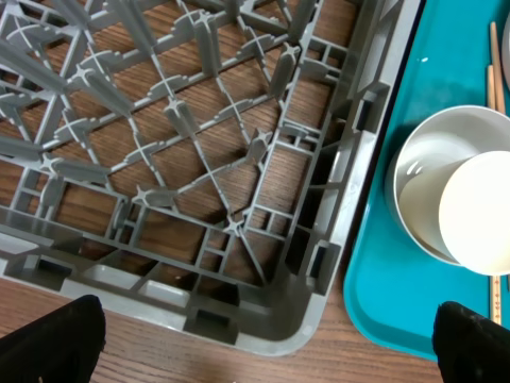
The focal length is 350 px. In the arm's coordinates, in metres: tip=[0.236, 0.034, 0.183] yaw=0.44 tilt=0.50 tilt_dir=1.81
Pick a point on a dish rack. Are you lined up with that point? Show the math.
Dish rack: pixel (11, 237)
Where the gripper would land: (243, 241)
Gap right in the image: about -0.143 m
Gap up in the image: about 0.009 m
Image right, in the arm's axes = (cos(yaw), sin(yaw)) = (cos(0.44), sin(0.44)) = (0.905, 0.426)
Image up, in the arm's axes = (-sin(yaw), cos(yaw)) = (-0.426, 0.905)
Move = gap right * image right + gap up * image up = -0.143 * (0.905, 0.426) + 0.009 * (-0.426, 0.905) = (-0.133, -0.053) m
Goal = tip + move = (0.236, 0.034) + (-0.133, -0.053) = (0.103, -0.019) m
Length of the move = sqrt((-0.133)^2 + (-0.053)^2) = 0.143 m
Lined up (within 0.02 m)? 0.143 >= 0.02, so no
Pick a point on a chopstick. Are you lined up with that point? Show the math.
Chopstick: pixel (499, 81)
Where the gripper would land: (243, 241)
Gap right in the image: about 0.224 m
Gap up in the image: about 0.142 m
Image right, in the arm's axes = (cos(yaw), sin(yaw)) = (cos(0.44), sin(0.44)) = (0.905, 0.426)
Image up, in the arm's axes = (-sin(yaw), cos(yaw)) = (-0.426, 0.905)
Move = gap right * image right + gap up * image up = 0.224 * (0.905, 0.426) + 0.142 * (-0.426, 0.905) = (0.142, 0.224) m
Goal = tip + move = (0.236, 0.034) + (0.142, 0.224) = (0.378, 0.258) m
Length of the move = sqrt(0.142^2 + 0.224^2) = 0.265 m
Lined up (within 0.02 m)? 0.265 >= 0.02, so no
